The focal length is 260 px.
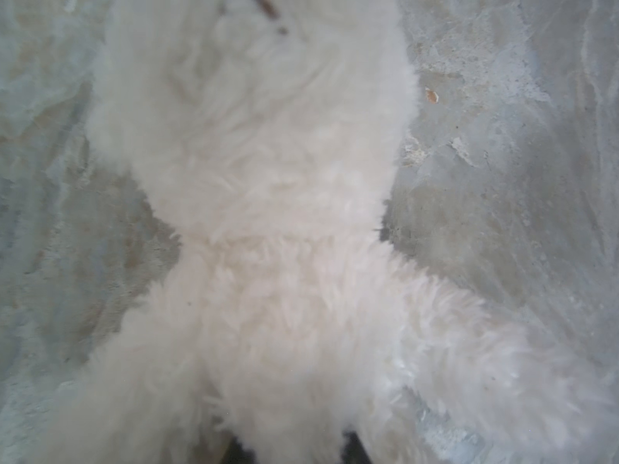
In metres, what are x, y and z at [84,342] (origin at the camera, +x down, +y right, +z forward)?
(0.059, -0.128, 0.136)

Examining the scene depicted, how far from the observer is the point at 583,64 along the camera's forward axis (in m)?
0.22

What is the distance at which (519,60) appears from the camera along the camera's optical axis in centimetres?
20.9

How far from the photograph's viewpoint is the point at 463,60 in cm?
20.1

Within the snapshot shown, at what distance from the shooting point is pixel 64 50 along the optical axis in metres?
0.15

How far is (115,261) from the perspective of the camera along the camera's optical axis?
14.4cm

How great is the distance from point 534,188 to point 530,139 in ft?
0.11

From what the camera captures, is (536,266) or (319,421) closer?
(319,421)

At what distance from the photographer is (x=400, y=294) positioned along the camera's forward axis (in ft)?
0.31

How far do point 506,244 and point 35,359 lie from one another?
301mm

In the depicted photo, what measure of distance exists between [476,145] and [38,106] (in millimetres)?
282

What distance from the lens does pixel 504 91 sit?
0.668 feet

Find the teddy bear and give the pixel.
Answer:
(257,180)

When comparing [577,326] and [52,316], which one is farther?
[577,326]

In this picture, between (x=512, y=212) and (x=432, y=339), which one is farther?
(x=512, y=212)

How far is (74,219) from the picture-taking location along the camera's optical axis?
144mm

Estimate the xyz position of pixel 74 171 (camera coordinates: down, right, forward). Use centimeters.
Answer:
(-3.3, -13.9, 14.7)

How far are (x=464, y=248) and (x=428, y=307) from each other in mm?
109
